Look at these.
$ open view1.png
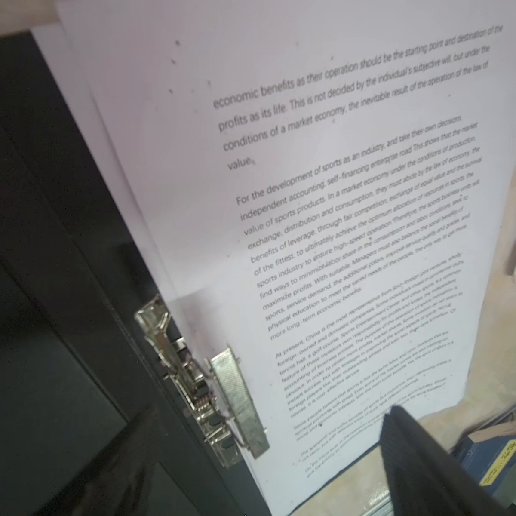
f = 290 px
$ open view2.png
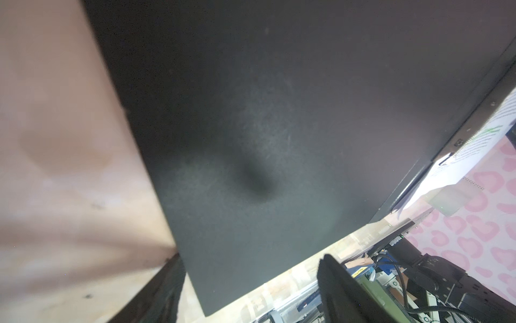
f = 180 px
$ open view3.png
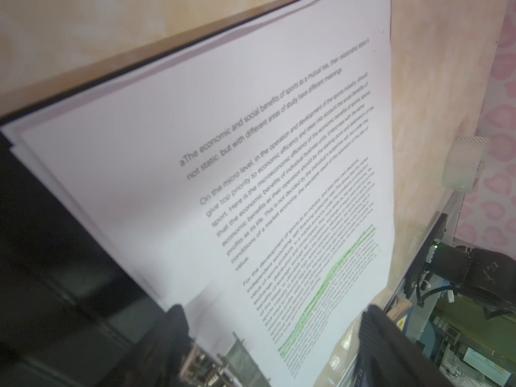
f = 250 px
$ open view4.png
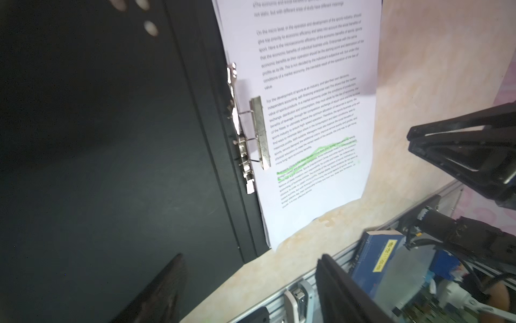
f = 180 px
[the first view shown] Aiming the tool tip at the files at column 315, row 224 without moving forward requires 2 centimeters to the right and 4 centimeters up.
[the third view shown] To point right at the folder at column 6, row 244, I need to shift 7 centimeters to the left and 4 centimeters up.
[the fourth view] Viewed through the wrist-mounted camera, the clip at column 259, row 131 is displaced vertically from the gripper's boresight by 3 centimeters up.
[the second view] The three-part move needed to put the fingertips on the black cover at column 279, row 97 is 1 centimeter to the right, 8 centimeters up and 0 centimeters forward.
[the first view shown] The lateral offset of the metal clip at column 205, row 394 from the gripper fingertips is 3 centimeters to the left.
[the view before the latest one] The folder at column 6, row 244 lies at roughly 7 centimeters from the camera.
